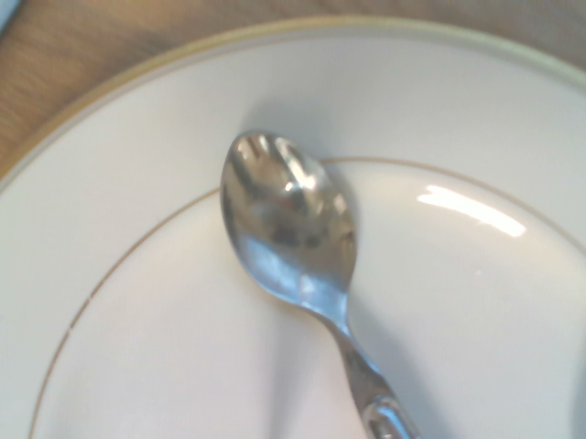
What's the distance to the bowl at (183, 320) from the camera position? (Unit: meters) Its depth is about 0.182m.
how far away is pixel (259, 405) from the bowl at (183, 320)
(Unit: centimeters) 3.7cm or so.
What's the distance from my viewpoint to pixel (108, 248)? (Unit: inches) Roughly 7.1in from the viewpoint.
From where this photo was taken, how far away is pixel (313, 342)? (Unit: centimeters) It's roughly 17.9cm from the lens.
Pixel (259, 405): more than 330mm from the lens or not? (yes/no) no
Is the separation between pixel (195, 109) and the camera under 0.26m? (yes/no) yes
